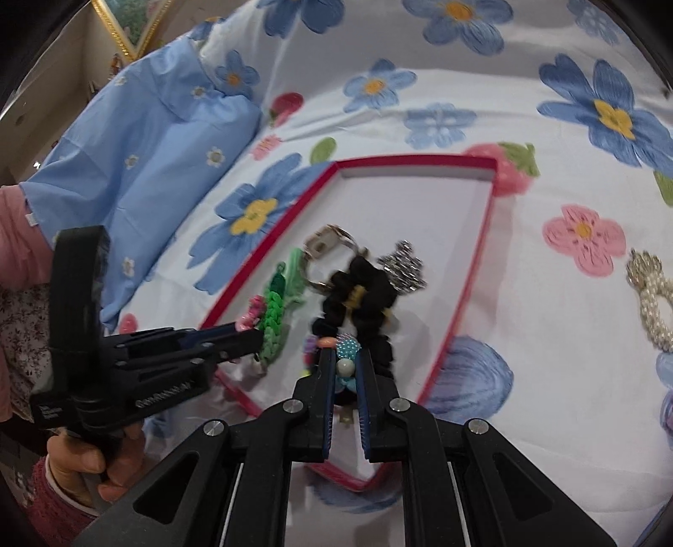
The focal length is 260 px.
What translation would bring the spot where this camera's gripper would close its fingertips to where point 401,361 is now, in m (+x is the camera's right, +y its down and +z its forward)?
(0.037, 0.010, 0.028)

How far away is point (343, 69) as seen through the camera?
0.374m

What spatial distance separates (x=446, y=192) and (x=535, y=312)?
0.493 ft

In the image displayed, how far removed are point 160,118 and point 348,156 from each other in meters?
0.634

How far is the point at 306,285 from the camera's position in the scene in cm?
23.4

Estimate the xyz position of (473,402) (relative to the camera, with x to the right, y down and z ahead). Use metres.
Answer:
(0.071, 0.062, 0.118)

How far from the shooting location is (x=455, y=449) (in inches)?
2.41

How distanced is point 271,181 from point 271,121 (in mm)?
277

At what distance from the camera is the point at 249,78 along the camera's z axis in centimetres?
46.3

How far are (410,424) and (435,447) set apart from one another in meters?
0.012

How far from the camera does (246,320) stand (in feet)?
0.637

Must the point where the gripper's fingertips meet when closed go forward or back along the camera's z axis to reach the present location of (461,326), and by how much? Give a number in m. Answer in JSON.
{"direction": "forward", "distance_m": 0.024}

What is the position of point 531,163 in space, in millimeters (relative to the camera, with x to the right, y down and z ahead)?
(200, -132, 195)

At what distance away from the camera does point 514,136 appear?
22.2 centimetres

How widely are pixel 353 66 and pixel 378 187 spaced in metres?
0.324

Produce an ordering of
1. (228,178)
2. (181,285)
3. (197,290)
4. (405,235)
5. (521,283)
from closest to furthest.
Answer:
(521,283)
(405,235)
(197,290)
(181,285)
(228,178)

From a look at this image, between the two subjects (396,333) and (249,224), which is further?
(249,224)

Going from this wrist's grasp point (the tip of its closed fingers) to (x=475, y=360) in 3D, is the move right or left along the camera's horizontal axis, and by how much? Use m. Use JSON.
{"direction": "right", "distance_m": 0.077}

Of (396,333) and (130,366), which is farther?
(396,333)

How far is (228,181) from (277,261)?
13.27 inches

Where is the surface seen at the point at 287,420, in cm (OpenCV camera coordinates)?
(-1.7, 4.0, 7.0)

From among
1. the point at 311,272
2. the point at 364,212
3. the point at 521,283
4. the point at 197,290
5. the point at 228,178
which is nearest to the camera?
the point at 521,283

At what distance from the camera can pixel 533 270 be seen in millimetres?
148

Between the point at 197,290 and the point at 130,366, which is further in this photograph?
the point at 197,290

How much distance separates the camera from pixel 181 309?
287mm

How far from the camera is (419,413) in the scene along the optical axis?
7.2 cm

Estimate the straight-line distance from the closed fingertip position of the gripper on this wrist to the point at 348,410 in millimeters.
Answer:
43
